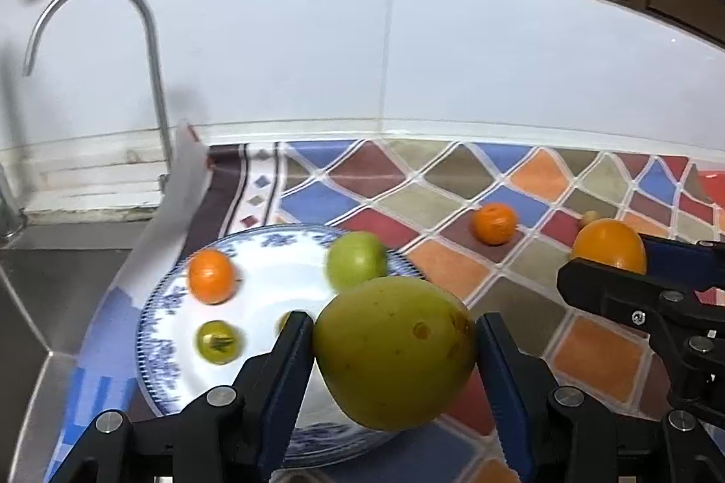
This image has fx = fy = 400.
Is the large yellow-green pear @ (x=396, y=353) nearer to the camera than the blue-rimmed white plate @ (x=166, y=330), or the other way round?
large yellow-green pear
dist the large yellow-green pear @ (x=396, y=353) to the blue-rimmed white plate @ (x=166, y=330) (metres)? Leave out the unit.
0.219
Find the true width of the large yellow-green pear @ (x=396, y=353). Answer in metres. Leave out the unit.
0.048
